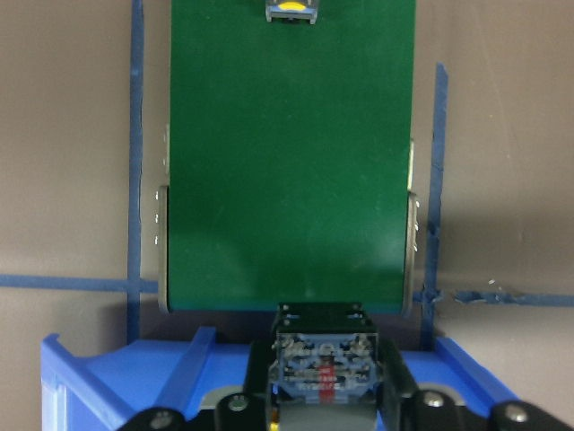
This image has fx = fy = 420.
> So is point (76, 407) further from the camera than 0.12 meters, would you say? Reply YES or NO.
YES
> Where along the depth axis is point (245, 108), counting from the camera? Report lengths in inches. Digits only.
10.1
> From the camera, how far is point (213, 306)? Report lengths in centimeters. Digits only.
26.4
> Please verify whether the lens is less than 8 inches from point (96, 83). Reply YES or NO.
NO
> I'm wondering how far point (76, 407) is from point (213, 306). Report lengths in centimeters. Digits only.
10.5
